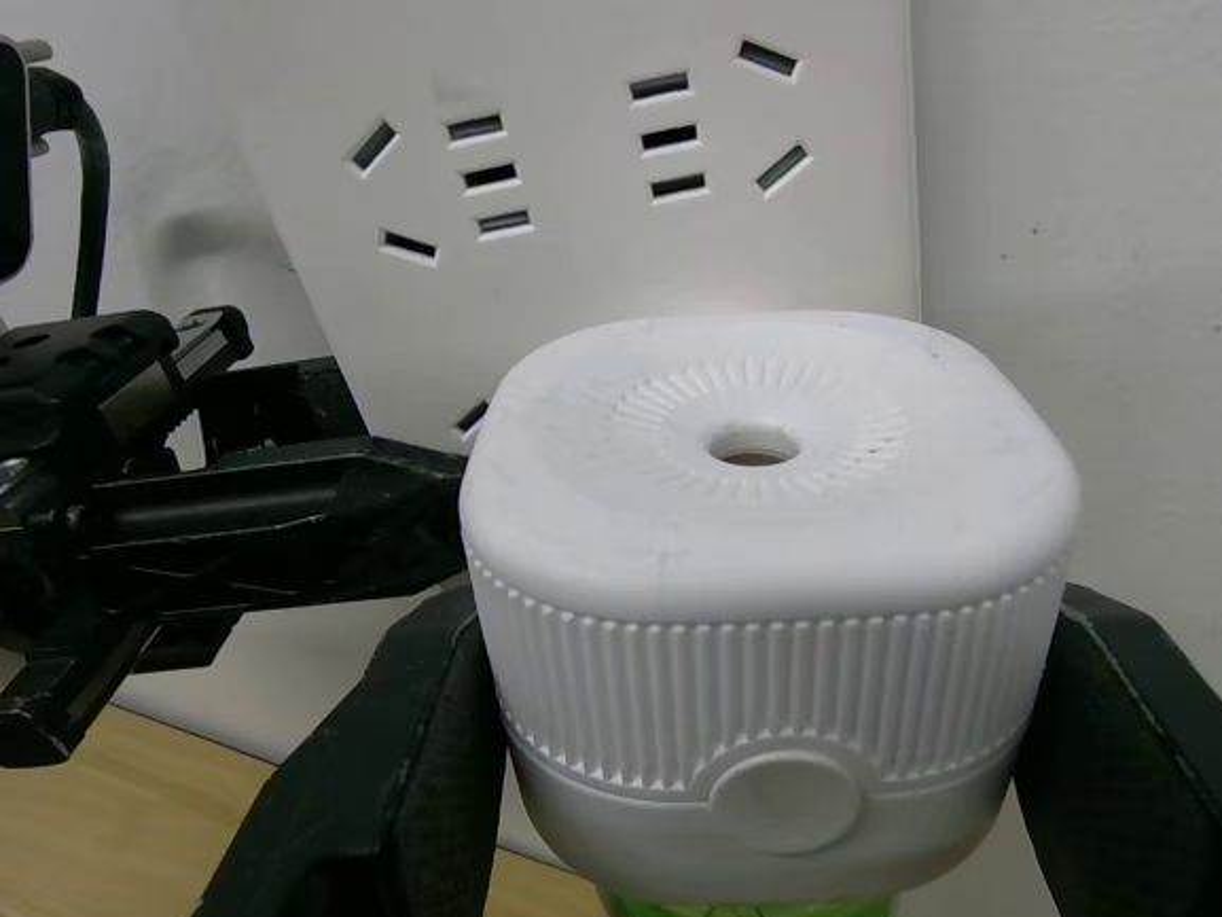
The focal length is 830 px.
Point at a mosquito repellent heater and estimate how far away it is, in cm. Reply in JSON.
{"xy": [769, 538], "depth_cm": 6.6}
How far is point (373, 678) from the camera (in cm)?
7.3
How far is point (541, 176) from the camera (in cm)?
10.6
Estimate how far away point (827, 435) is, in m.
0.081
